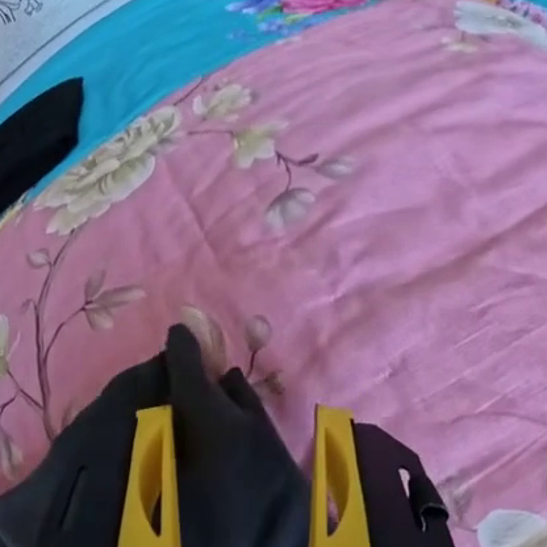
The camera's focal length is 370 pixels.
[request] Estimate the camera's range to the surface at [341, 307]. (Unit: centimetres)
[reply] about 20.9 centimetres
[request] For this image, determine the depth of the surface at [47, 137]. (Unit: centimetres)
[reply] about 44.4 centimetres
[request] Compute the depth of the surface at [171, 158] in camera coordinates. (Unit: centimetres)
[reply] about 34.3 centimetres
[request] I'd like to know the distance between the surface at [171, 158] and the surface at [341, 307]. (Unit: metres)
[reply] about 0.226 metres
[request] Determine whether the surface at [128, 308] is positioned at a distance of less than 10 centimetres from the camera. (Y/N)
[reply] N
